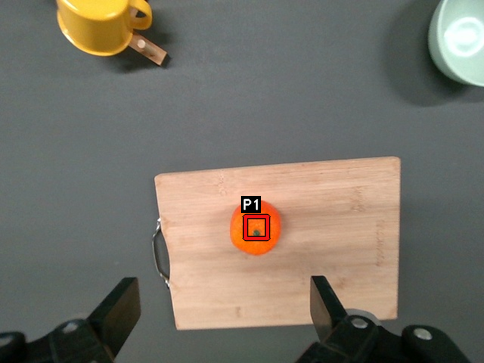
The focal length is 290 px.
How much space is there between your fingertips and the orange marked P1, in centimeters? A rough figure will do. 19 centimetres
